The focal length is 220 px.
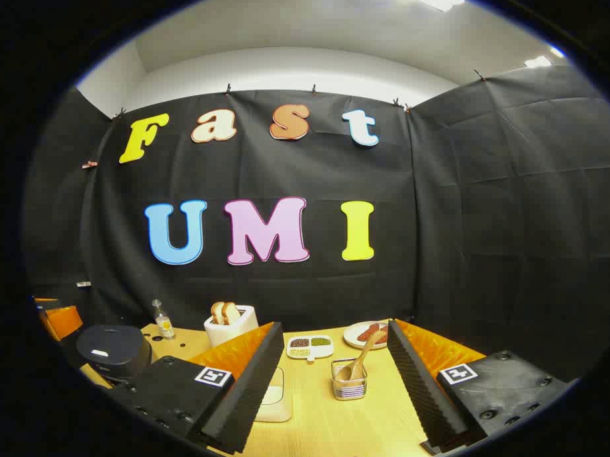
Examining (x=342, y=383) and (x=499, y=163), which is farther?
(x=499, y=163)

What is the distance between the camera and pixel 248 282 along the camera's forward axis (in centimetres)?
89.4

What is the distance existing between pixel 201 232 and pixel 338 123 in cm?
96.8

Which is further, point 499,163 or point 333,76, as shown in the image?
point 333,76

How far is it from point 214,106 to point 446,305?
5.749 feet

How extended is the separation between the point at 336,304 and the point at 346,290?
0.312 feet

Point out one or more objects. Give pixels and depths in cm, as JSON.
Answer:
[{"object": "chopstick holder", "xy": [349, 379], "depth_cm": 36.1}]

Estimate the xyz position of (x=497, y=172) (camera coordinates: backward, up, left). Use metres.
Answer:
(-0.644, 0.304, -0.879)

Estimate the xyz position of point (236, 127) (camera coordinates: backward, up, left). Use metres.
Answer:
(-0.938, 0.578, 0.368)

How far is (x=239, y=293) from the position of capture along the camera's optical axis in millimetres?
882

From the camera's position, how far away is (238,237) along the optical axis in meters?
0.901

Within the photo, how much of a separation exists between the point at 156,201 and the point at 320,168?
84.1cm

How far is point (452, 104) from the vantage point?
85.4cm

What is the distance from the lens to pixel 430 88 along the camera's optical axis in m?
1.414

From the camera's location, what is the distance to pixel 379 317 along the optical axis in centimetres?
99.7

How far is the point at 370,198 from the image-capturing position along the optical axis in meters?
1.054

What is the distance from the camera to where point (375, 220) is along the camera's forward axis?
1041 millimetres

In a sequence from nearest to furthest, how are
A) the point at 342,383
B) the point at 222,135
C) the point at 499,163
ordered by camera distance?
the point at 342,383
the point at 499,163
the point at 222,135
